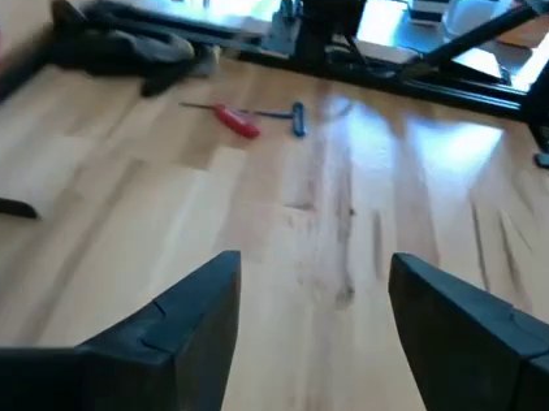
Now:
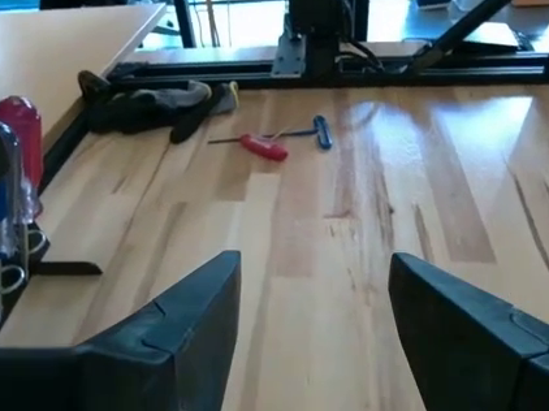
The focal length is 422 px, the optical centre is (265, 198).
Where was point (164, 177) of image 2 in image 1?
[126, 130]
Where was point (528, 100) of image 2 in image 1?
[499, 133]
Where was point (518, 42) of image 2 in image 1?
[501, 74]
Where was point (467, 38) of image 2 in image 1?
[456, 59]
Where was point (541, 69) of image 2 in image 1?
[517, 106]
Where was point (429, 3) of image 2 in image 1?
[421, 18]
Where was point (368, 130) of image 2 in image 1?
[344, 127]
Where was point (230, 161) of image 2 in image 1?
[200, 128]
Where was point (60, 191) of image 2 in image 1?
[7, 121]
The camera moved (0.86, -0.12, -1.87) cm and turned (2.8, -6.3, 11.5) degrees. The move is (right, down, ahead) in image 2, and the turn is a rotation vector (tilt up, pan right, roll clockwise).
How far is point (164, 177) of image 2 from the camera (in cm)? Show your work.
In image 1: (126, 130)
Lens distortion: small
Without the rotation = (126, 130) rotated by (-2.8, 6.3, -11.5) degrees = (168, 176)
Disparity in x = 168 - 164 = 4 px, too small to triangulate
Depth by eye ≈ 56.0 cm
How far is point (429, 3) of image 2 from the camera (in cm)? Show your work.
In image 1: (421, 18)
Lens distortion: small
Without the rotation = (421, 18) rotated by (-2.8, 6.3, -11.5) degrees = (433, 2)
Disparity in x = 433 - 429 = 4 px, too small to triangulate
Depth by eye ≈ 312.4 cm
